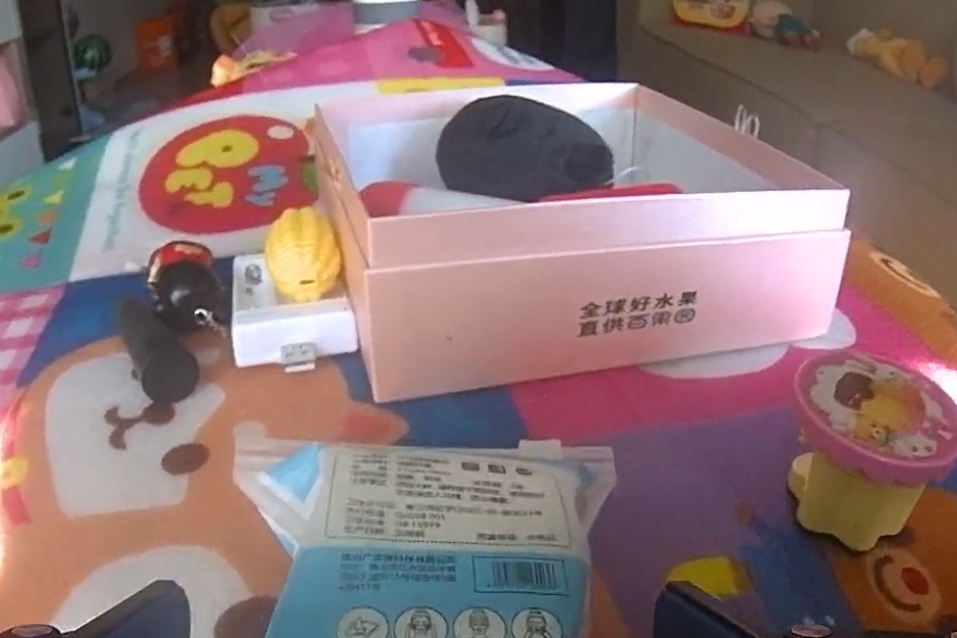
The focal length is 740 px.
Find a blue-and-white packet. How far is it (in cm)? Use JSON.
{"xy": [417, 596], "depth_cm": 13.4}
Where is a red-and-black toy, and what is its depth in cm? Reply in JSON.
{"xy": [186, 277], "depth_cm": 30.1}
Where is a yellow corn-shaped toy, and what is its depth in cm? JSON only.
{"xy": [304, 253], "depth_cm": 27.5}
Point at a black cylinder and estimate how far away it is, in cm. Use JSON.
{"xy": [162, 356], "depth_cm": 26.2}
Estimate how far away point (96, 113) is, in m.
2.84
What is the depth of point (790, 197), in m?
0.24
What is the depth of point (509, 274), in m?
0.24
